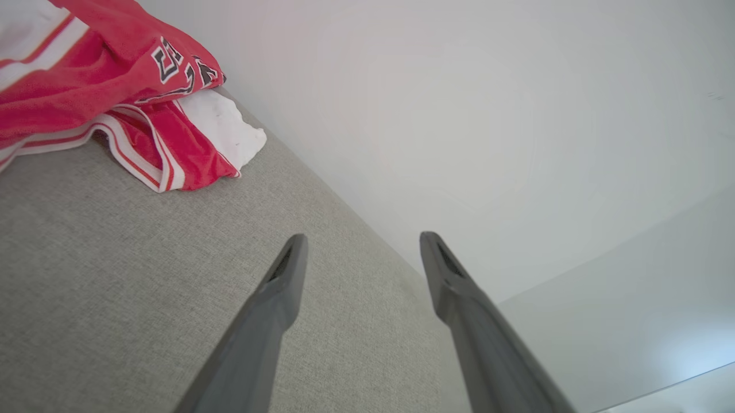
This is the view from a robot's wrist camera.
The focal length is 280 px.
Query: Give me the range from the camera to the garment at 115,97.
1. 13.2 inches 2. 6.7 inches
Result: 2.
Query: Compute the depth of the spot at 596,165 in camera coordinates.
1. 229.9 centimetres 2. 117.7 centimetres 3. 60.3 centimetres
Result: 3.
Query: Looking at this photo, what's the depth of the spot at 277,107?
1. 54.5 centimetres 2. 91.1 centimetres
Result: 1.
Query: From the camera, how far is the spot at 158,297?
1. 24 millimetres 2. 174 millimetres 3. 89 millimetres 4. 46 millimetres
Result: 2.
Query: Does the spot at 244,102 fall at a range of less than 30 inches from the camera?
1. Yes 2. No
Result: 1.
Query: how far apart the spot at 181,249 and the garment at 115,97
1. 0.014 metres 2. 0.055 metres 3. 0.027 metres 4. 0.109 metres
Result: 4.
